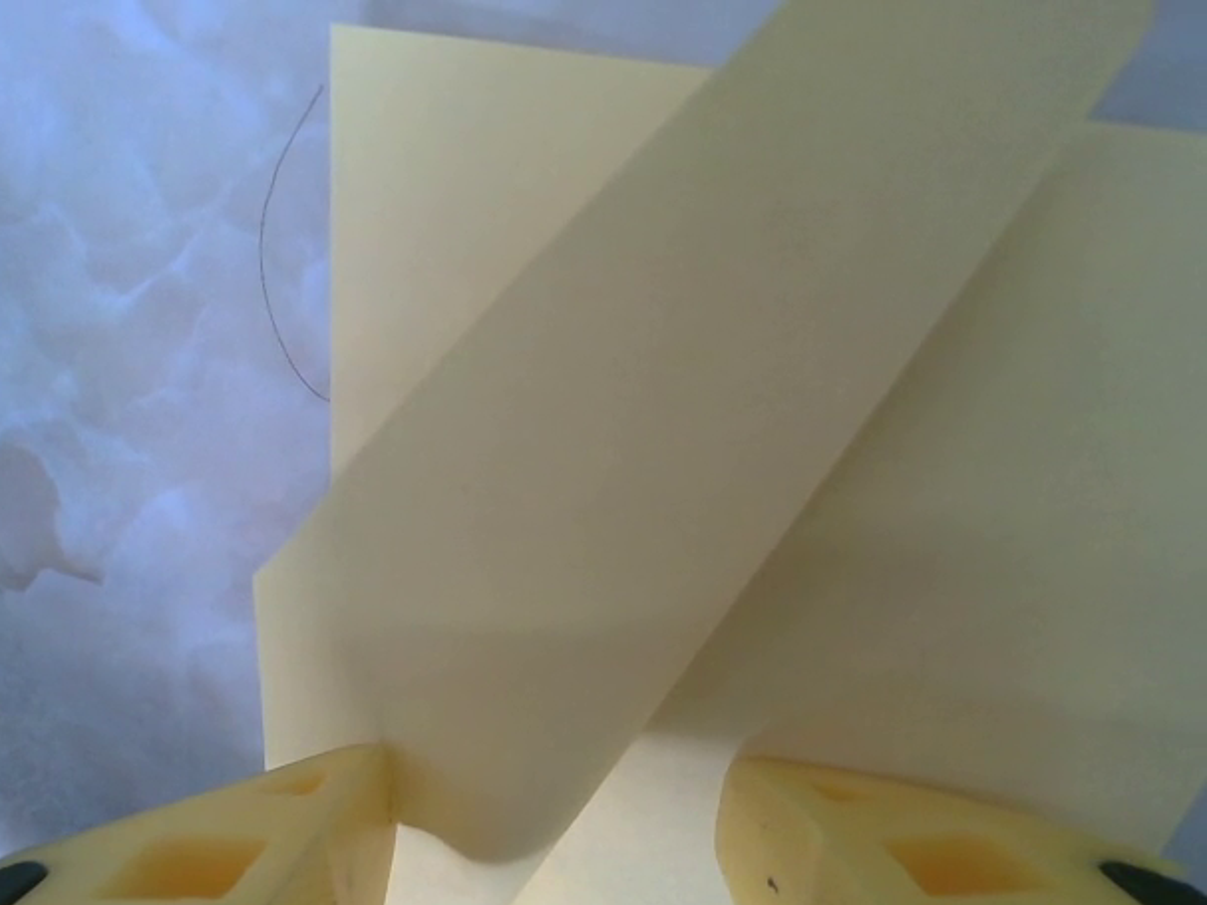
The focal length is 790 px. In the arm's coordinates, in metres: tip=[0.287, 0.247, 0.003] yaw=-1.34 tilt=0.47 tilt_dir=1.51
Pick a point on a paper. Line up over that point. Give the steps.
Paper: at (975, 617)
Spot straight below the gripper: (576, 781)
Gap right in the image ~ 0.039 m
Gap up in the image ~ 0.030 m
Image right, in the arm's axes = (cos(yaw), sin(yaw)) = (cos(-1.34), sin(-1.34)) = (0.229, -0.973)
Image up, in the arm's axes = (-sin(yaw), cos(yaw)) = (0.973, 0.229)
Move = gap right * image right + gap up * image up = 0.039 * (0.229, -0.973) + 0.030 * (0.973, 0.229) = (0.038, -0.031) m
New position = tip + move = (0.287, 0.247) + (0.038, -0.031) = (0.325, 0.216) m
Length of the move = sqrt(0.038**2 + (-0.031)**2) = 0.049 m
Already lined up (within 0.02 m)? 0.049 >= 0.02, so no
